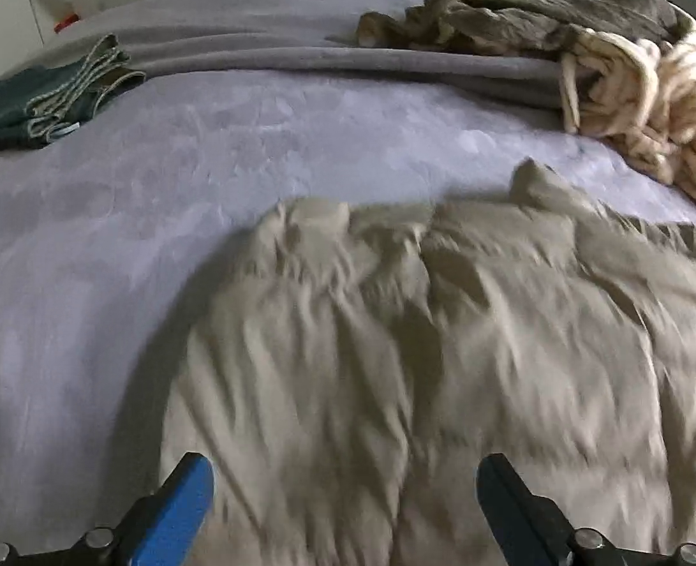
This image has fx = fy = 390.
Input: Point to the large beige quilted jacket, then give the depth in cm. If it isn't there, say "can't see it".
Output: (x=467, y=376), 16 centimetres
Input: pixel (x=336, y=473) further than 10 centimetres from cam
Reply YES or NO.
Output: YES
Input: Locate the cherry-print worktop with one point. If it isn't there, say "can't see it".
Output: can't see it
